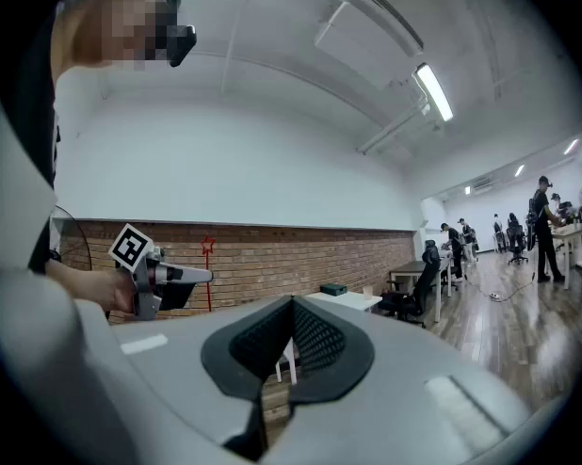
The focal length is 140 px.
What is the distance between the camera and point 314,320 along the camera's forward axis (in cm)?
8.0

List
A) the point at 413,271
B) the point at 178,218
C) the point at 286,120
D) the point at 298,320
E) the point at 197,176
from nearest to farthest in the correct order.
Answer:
the point at 298,320 < the point at 178,218 < the point at 197,176 < the point at 286,120 < the point at 413,271

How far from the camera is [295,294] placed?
1304mm

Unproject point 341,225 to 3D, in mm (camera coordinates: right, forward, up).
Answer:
(561, 1526, 77)

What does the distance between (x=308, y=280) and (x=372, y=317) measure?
54.83 inches

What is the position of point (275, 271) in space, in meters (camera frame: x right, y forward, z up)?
(-0.142, 1.269, -0.357)

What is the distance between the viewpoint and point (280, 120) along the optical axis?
1.465m

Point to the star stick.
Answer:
[208,246]

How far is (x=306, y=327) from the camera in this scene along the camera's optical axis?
87mm

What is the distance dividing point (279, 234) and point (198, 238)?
715mm

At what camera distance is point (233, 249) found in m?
1.154

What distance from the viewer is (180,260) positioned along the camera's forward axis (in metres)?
0.960

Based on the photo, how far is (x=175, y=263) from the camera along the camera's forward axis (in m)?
0.940

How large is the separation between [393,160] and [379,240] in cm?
211.0

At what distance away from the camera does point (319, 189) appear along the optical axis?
1.489m

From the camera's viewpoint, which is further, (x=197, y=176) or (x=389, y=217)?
(x=389, y=217)

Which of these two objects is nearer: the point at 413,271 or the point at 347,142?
the point at 413,271

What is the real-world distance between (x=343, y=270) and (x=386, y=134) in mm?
2104
